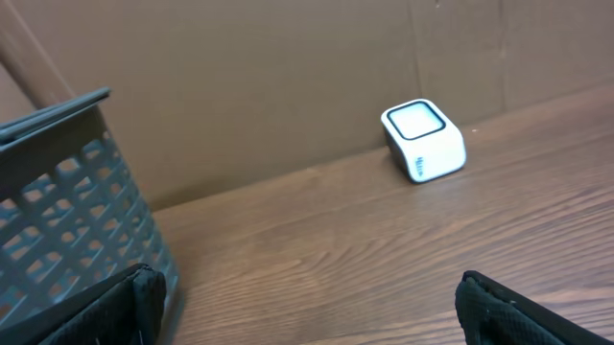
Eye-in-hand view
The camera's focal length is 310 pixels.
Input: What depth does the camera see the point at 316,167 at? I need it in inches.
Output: 24.9
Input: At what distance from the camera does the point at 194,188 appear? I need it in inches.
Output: 27.9
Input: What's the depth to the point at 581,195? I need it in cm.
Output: 36.5
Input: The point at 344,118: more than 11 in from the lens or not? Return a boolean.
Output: true
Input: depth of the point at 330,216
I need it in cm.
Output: 48.3
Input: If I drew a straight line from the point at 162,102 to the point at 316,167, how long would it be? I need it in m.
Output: 0.329
